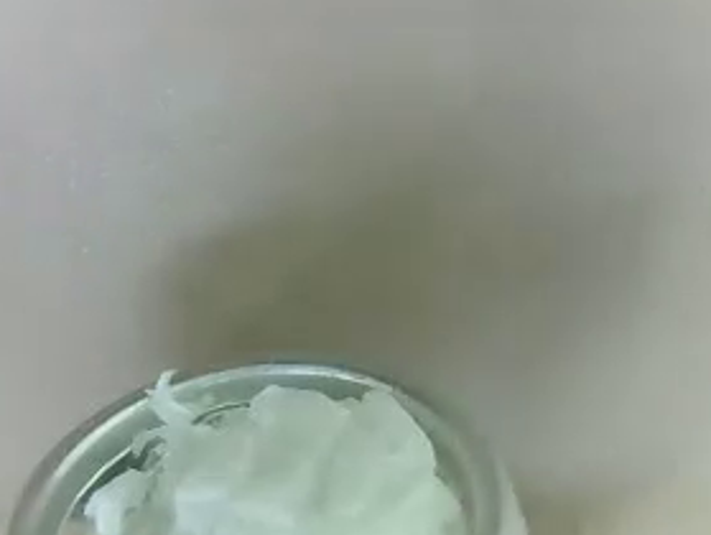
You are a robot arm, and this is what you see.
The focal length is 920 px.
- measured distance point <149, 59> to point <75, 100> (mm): 12
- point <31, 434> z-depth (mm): 142
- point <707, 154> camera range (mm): 137
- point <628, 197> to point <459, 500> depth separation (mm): 44
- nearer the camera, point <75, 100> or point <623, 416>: point <75, 100>
